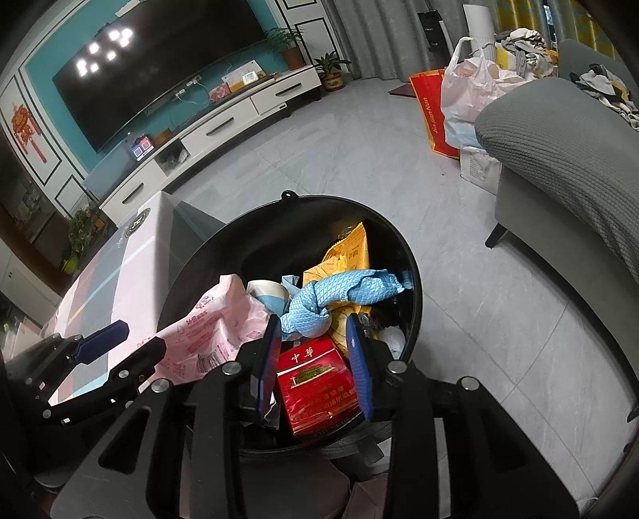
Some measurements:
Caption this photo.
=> A robot gripper reaches over a black bin of mixed items in a living room.
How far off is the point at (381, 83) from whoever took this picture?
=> About 67.3 inches.
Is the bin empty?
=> No, it has items in it.
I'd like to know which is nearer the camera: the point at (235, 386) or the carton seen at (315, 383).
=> The point at (235, 386).
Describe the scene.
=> A black gripper with blue-tipped fingers is held over a round black bin containing colourful wrappers, a red package and a knotted blue cloth. Around it is a living room with a grey tiled floor, a grey sofa, and a wall-mounted TV above a long white cabinet. Bags stand on the floor near the sofa, and potted plants sit by the TV.
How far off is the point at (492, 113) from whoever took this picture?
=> About 12.5 inches.
